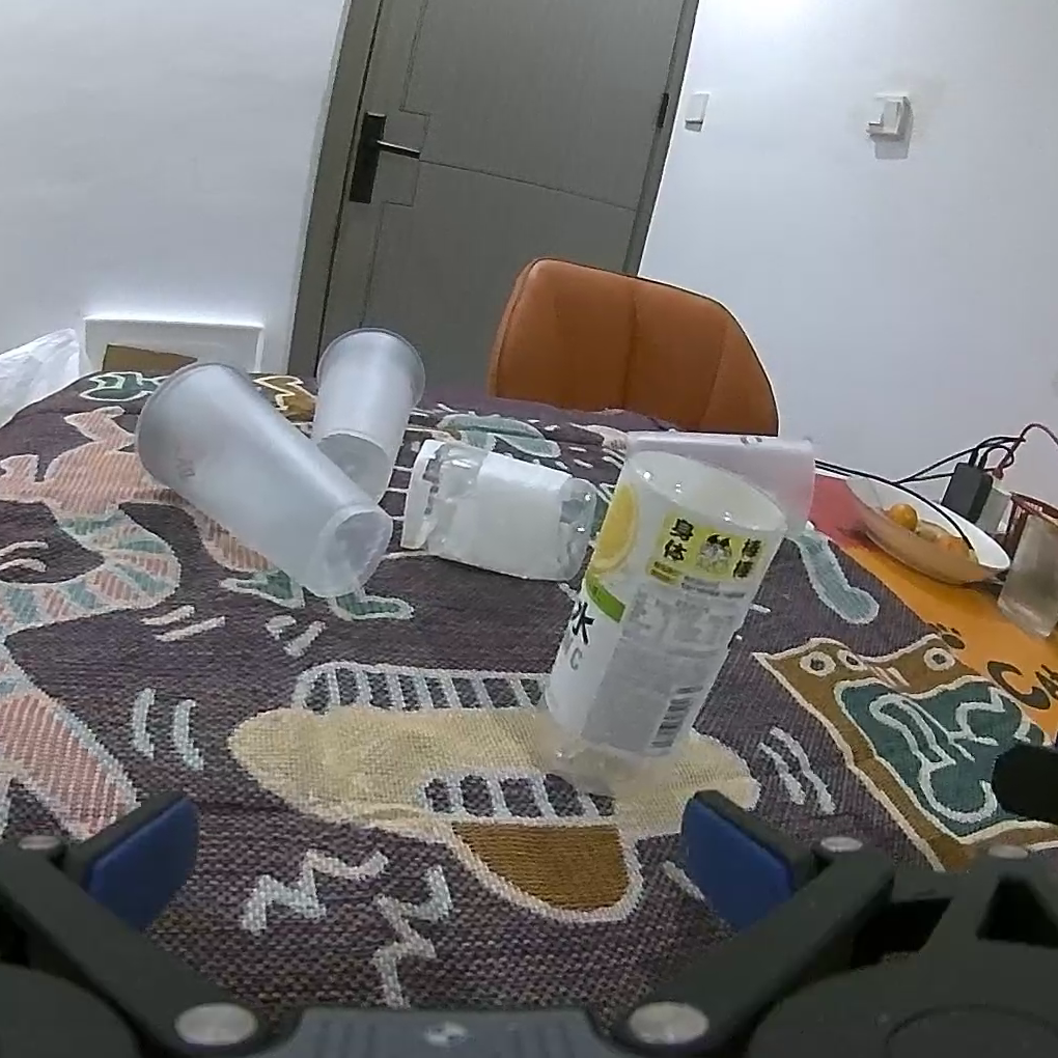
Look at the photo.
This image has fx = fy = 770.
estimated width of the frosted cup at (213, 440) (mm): 64
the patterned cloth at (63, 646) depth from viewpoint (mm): 310
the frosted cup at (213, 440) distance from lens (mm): 390
